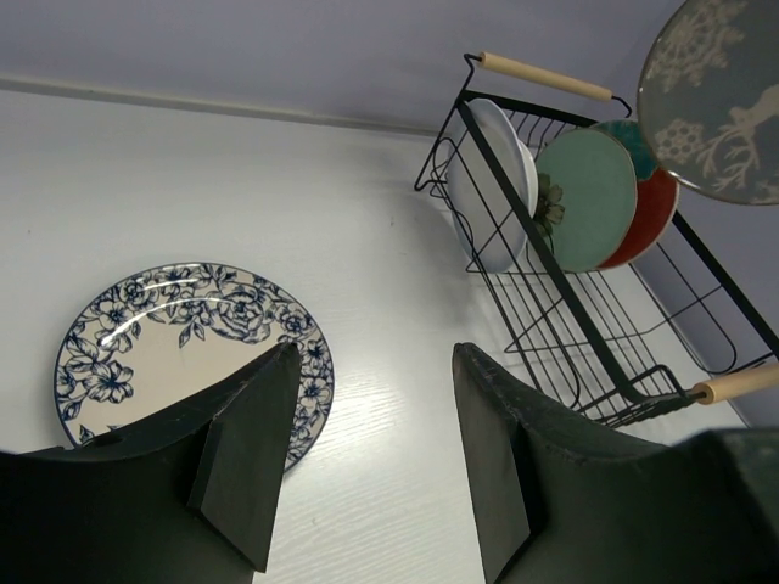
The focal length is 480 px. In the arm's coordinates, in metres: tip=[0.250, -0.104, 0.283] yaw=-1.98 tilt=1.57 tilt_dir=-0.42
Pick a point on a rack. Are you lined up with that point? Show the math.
Rack: at (577, 316)
Going straight down, the gripper lands at: (236, 535)
Error right in the picture ≈ 0.249 m
Error up in the picture ≈ 0.175 m
Picture right, in the arm's axes = (cos(yaw), sin(yaw)) = (cos(-1.98), sin(-1.98)) = (-0.398, -0.917)
Picture up, in the arm's axes = (-sin(yaw), cos(yaw)) = (0.917, -0.398)
Move = error right × picture right + error up × picture up = 0.249 × (-0.398, -0.917) + 0.175 × (0.917, -0.398) = (0.061, -0.298) m
Target = tip + move = (0.250, -0.104) + (0.061, -0.298) = (0.311, -0.402) m
Distance to move = √(0.061² + (-0.298)²) = 0.304 m
Lined up (within 0.02 m)? 0.304 ≥ 0.02, so no
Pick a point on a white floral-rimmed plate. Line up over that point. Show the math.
White floral-rimmed plate: at (172, 329)
Going straight down, the gripper lands at: (236, 535)
Error right in the picture ≈ -0.086 m
Error up in the picture ≈ 0.156 m
Picture right, in the arm's axes = (cos(yaw), sin(yaw)) = (cos(-1.98), sin(-1.98)) = (-0.398, -0.917)
Picture up, in the arm's axes = (-sin(yaw), cos(yaw)) = (0.917, -0.398)
Move = error right × picture right + error up × picture up = -0.086 × (-0.398, -0.917) + 0.156 × (0.917, -0.398) = (0.177, 0.017) m
Target = tip + move = (0.250, -0.104) + (0.177, 0.017) = (0.427, -0.087) m
Distance to move = √(0.177² + 0.017²) = 0.178 m
Lined up before moving (within 0.02 m)? 0.178 ≥ 0.02, so no
